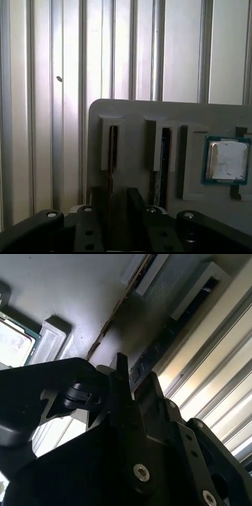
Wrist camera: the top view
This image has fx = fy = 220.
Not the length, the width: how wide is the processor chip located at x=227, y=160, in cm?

Roughly 3.4cm.

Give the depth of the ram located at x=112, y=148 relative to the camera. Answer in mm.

Maybe 148mm.

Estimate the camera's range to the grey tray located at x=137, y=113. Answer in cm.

Somewhere near 16.6cm.

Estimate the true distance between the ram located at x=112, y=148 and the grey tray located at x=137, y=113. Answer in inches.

That's roughly 1.5in.

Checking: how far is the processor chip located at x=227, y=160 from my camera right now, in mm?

It's roughly 163mm from the lens.

